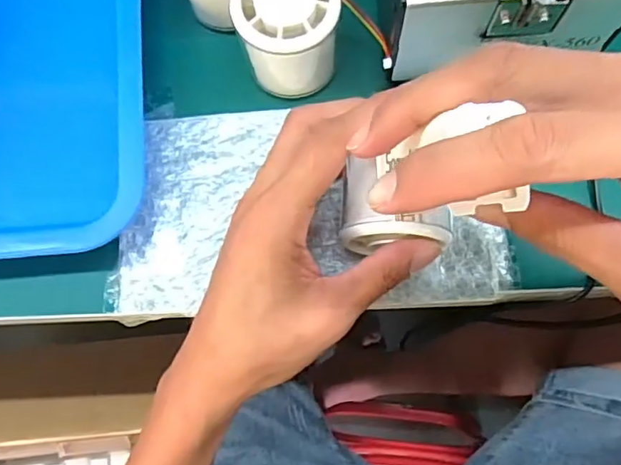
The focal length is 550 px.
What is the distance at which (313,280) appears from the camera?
253 millimetres

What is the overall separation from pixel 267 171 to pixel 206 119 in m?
0.10

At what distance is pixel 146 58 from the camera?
34.9 centimetres

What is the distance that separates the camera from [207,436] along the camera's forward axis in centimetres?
26.1

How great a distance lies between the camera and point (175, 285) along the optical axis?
0.32 metres

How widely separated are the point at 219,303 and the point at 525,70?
0.524 ft

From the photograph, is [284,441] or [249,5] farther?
[284,441]

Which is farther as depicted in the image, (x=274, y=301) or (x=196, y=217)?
(x=196, y=217)

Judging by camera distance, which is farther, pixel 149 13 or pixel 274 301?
pixel 149 13

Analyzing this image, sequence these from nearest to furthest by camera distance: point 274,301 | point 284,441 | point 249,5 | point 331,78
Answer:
point 274,301
point 249,5
point 331,78
point 284,441

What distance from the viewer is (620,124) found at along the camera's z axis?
142mm

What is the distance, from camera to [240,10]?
0.975 feet

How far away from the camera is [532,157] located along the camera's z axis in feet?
0.47

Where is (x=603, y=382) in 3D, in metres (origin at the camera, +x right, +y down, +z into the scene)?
(0.297, 0.152, 0.543)

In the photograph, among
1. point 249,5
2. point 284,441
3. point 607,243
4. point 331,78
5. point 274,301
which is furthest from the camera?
point 284,441

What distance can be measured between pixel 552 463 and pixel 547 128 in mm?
454

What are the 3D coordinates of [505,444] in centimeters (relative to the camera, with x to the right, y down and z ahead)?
(19.2, 20.9, 52.5)

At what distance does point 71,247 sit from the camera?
0.957 ft

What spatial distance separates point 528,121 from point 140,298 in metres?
0.24

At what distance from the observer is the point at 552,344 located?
66.4 centimetres

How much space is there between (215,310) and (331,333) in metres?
0.06

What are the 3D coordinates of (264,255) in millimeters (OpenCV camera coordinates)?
(-20, 11, 243)

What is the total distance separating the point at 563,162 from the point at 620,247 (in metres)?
0.05
